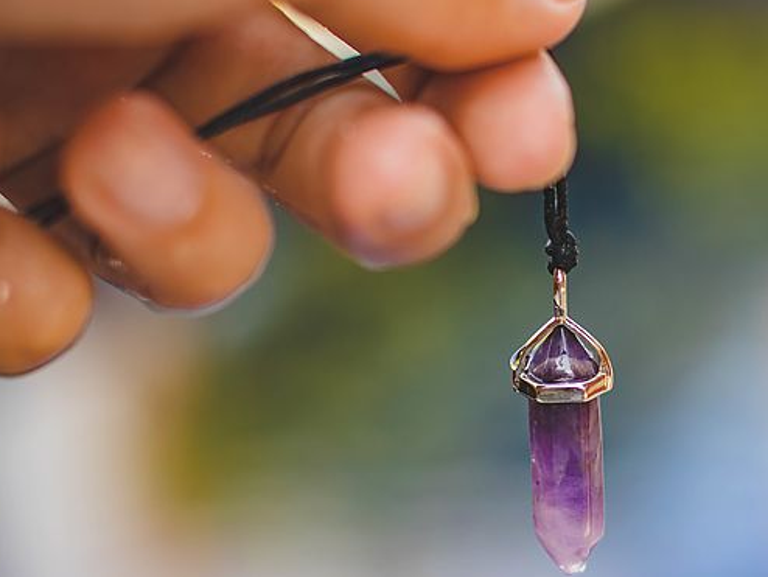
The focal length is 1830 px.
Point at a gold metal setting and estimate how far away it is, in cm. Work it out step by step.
Pixel: (540, 338)
Edge pixels: (558, 269), (562, 403)
Apparent size = √((562 − 558)² + (403 − 269)²) = 134 px
Actual size ≈ 1.5 cm
Depth = focal length × actual size / apparent size = 1830 × 1.5 / 134 = 20.5 cm
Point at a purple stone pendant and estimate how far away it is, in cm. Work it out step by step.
Pixel: (565, 431)
Edge pixels: (558, 269), (571, 571)
Apparent size = √((571 − 558)² + (571 − 269)²) = 302 px
Actual size ≈ 3.4 cm
Depth = focal length × actual size / apparent size = 1830 × 3.4 / 302 = 20.6 cm
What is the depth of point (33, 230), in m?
0.20
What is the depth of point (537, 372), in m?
0.20
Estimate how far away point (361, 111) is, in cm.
19.2
